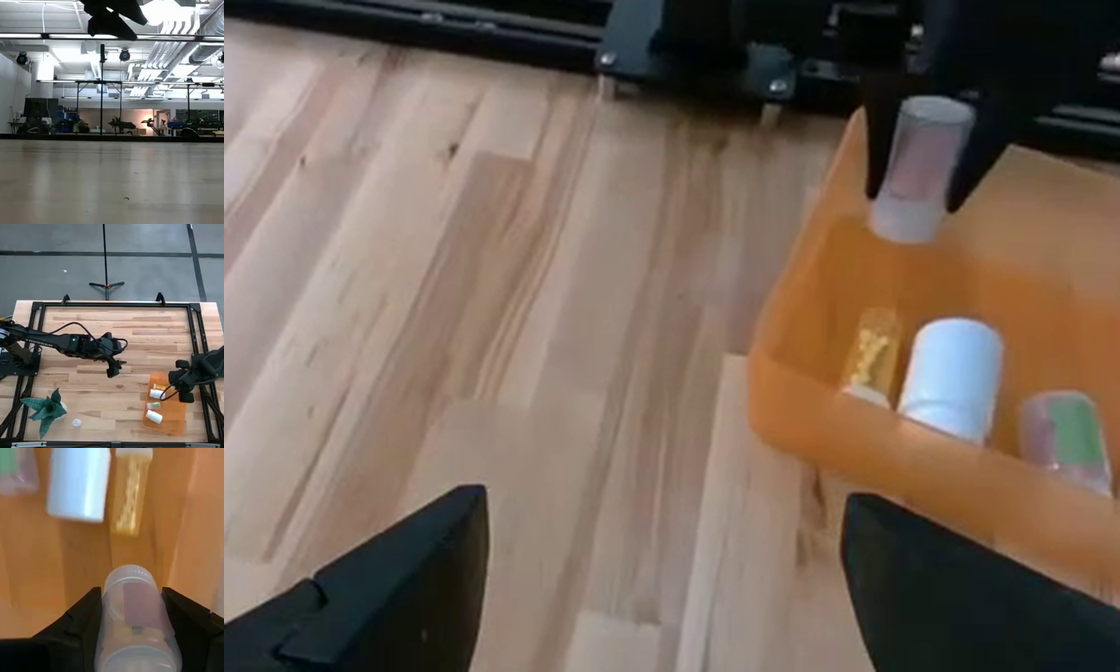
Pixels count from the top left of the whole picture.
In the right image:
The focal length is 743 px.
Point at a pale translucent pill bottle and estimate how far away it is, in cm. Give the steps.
Position in the image: (924, 170)
Endpoints: (890, 159), (950, 177)
Apparent size = √((950 - 890)² + (177 - 159)²) = 63 px
Physical size ≈ 3.0 cm
Depth = focal length × physical size / apparent size = 743 × 3.0 / 63 = 35.4 cm
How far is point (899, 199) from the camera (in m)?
0.343
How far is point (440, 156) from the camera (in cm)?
44.5
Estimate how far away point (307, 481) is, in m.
0.334
